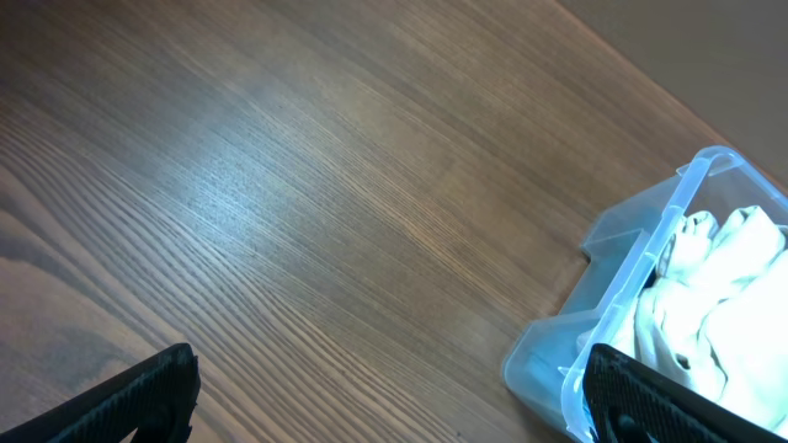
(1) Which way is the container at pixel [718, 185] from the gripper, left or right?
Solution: right
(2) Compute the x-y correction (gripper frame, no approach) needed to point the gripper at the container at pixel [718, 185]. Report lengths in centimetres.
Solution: right: 28.7, down: 5.2
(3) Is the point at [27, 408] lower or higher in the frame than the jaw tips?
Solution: lower
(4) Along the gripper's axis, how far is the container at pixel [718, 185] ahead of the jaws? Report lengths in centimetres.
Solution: 26.0
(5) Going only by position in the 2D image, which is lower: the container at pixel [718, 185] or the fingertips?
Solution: the fingertips
